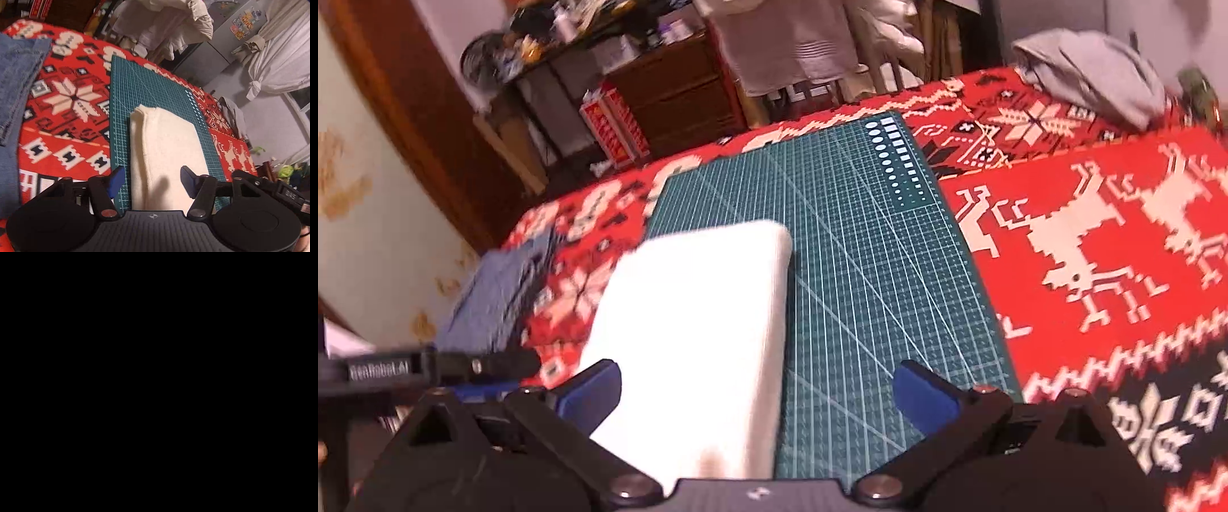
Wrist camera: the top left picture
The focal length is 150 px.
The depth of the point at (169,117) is 25.0 cm.
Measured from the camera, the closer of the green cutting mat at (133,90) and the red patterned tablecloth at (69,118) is the red patterned tablecloth.
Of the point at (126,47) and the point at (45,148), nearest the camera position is the point at (45,148).
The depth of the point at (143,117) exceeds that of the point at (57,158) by 6.0 cm.
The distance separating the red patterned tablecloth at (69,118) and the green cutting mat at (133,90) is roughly 16.3 cm.
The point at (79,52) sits 28.3 cm from the camera.
